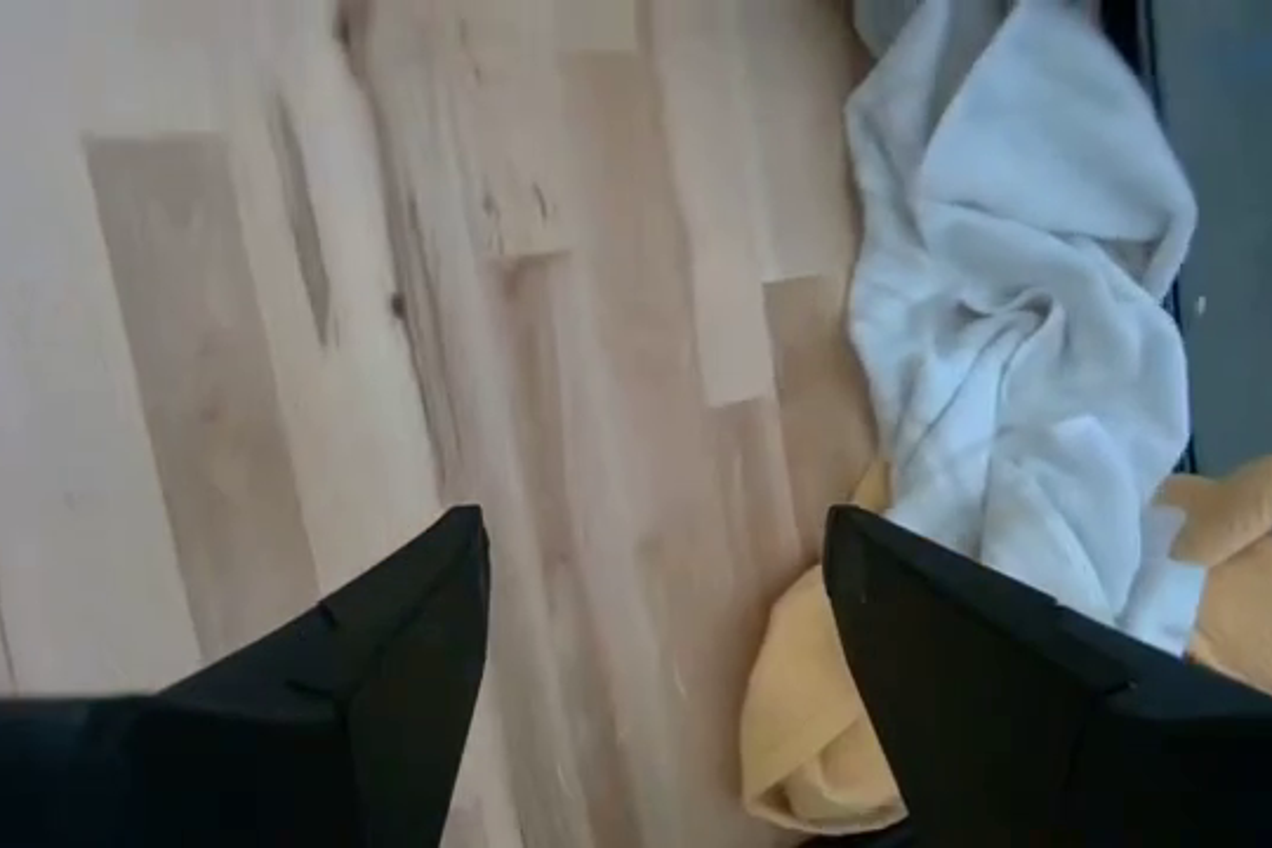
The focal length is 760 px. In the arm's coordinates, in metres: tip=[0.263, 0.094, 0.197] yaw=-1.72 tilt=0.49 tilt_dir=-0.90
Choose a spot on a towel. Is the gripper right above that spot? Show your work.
Towel: at (1028, 199)
Where the gripper would land: (438, 467)
Gap right in the picture: about 0.274 m
Gap up in the picture: about 0.125 m
Picture right, in the arm's axes = (cos(yaw), sin(yaw)) = (cos(-1.72), sin(-1.72)) = (-0.149, -0.989)
Picture up, in the arm's axes = (-sin(yaw), cos(yaw)) = (0.989, -0.149)
Move = gap right * picture right + gap up * picture up = 0.274 * (-0.149, -0.989) + 0.125 * (0.989, -0.149) = (0.083, -0.290) m
Goal = tip + move = (0.263, 0.094) + (0.083, -0.290) = (0.346, -0.196) m
Length of the move = sqrt(0.083^2 + (-0.290)^2) = 0.302 m
Lined up (within 0.02 m)? 0.302 >= 0.02, so no
